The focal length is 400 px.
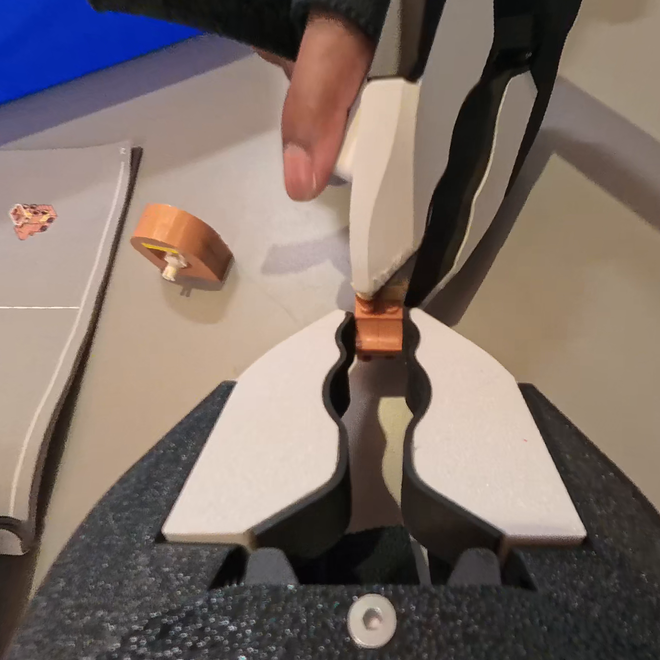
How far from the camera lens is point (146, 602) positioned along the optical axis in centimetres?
5.6

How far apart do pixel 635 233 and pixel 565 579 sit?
0.17 m

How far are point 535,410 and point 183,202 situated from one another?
0.648ft

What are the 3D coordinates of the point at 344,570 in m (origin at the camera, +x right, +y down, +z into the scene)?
(0.006, 0.087, 0.141)

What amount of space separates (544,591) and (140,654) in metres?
0.05

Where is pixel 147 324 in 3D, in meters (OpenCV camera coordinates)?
(-0.081, -0.002, 0.195)

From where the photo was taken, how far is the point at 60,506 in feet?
0.56

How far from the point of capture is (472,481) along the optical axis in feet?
0.22

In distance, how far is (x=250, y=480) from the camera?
0.07m

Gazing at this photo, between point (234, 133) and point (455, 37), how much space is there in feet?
0.50

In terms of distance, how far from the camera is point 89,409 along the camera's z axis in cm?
18.4

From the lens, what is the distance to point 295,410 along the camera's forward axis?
87 millimetres

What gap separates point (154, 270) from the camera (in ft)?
0.67

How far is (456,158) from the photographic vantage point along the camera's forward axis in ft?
0.46

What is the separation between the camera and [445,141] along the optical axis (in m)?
0.11

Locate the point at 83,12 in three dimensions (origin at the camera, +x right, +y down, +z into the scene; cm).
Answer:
(-12.5, -16.4, 23.4)
